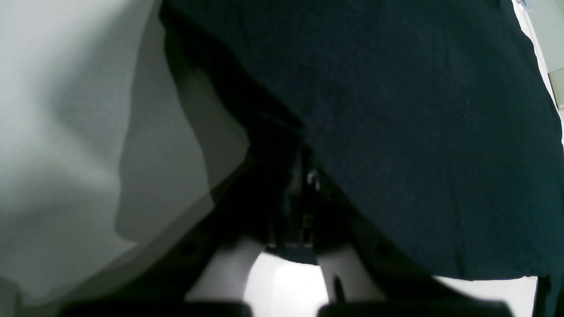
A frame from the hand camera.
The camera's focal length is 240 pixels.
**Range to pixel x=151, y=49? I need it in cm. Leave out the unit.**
10.4

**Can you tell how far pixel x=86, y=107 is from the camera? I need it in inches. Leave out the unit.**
3.6

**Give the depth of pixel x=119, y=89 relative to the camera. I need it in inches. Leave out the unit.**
3.9

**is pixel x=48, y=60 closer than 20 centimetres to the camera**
Yes

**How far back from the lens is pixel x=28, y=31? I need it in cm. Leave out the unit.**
8.7

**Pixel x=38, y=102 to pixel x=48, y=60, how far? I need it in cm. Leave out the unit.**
1.7

